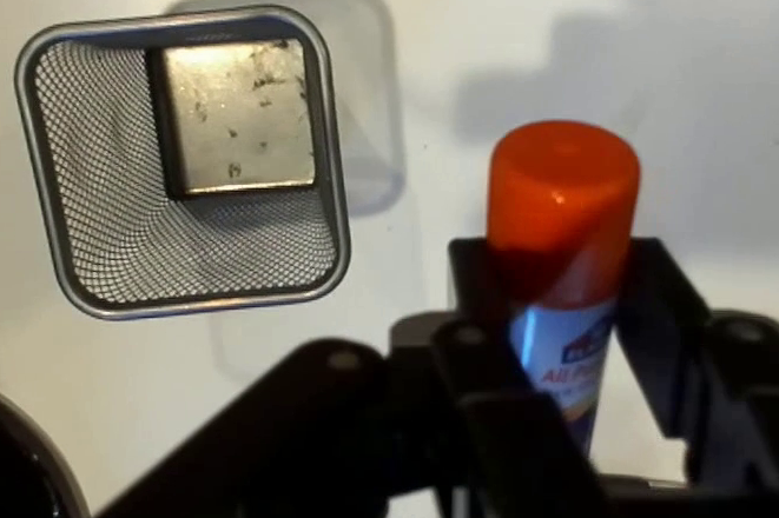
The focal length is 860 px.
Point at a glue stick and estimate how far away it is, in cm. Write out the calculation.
Location: (562, 184)
Edges: (498, 271), (616, 291)
Size in pixels = sqrt((616 - 498)^2 + (291 - 271)^2) = 120 px
Actual size ≈ 2.2 cm
Depth = focal length * actual size / size in pixels = 860 * 2.2 / 120 = 15.8 cm
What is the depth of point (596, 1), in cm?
38.0
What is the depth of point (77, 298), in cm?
29.6
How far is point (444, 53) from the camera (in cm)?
38.3
